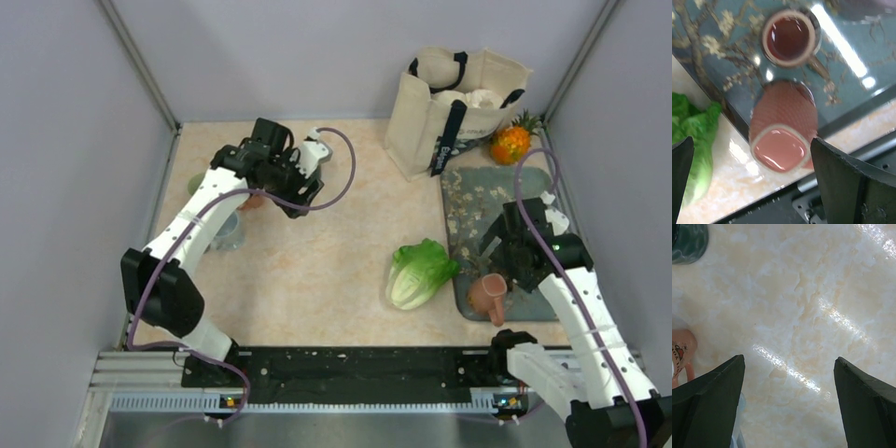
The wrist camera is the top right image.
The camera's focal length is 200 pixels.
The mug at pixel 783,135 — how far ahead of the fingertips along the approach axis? ~1.6 cm.
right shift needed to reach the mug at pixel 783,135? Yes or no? Yes.
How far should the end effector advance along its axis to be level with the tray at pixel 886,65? ~11.3 cm.
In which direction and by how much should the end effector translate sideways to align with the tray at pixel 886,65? 15.5 cm right.
